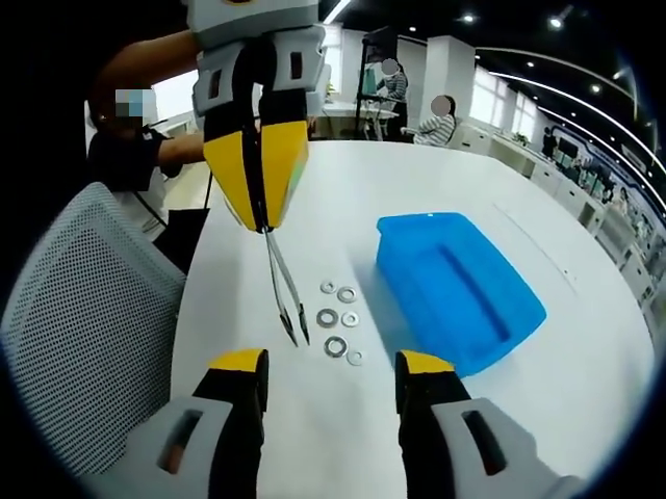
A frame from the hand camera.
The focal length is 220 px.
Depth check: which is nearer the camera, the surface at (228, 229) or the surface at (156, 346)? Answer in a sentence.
Between the surface at (228, 229) and the surface at (156, 346), the one that comes first in depth is the surface at (156, 346).
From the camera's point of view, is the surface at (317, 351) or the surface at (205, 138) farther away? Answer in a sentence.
When the surface at (205, 138) and the surface at (317, 351) are compared by camera distance, the farther is the surface at (317, 351).
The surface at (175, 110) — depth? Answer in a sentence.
Seen from the camera, the surface at (175, 110) lies at a depth of 256 cm.
